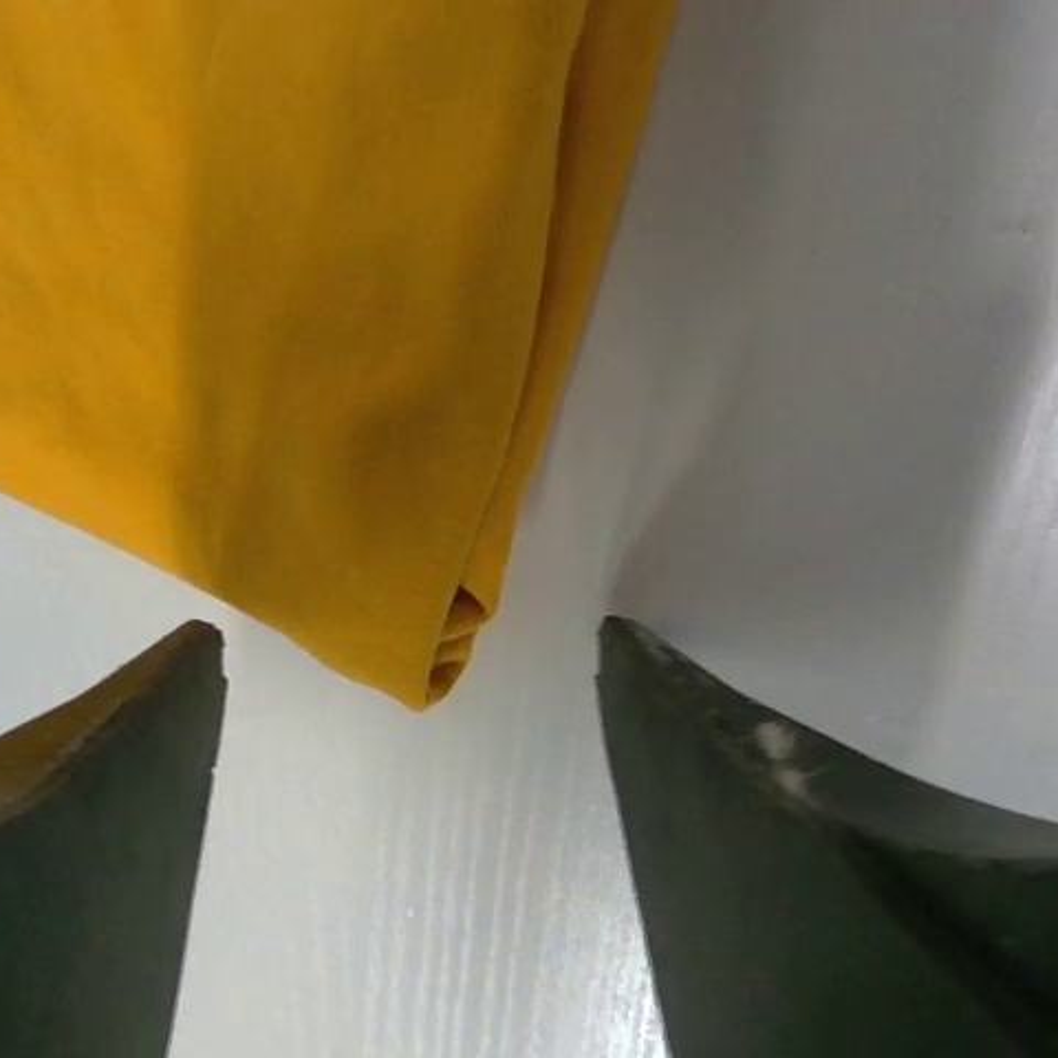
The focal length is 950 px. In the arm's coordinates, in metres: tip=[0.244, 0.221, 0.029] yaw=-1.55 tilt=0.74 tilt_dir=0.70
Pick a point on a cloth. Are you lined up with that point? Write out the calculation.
Cloth: at (162, 247)
Going straight down, the gripper lands at: (410, 641)
Offset right in the picture ≈ -0.044 m
Offset up in the picture ≈ 0.059 m
Picture right, in the arm's axes = (cos(yaw), sin(yaw)) = (cos(-1.55), sin(-1.55)) = (0.021, -1.000)
Picture up, in the arm's axes = (-sin(yaw), cos(yaw)) = (1.000, 0.021)
Move = offset right × picture right + offset up × picture up = -0.044 × (0.021, -1.000) + 0.059 × (1.000, 0.021) = (0.058, 0.045) m
Target = tip + move = (0.244, 0.221) + (0.058, 0.045) = (0.302, 0.266) m
Length of the move = √(0.058² + 0.045²) = 0.073 m
Lined up (within 0.02 m)? 0.073 ≥ 0.02, so no
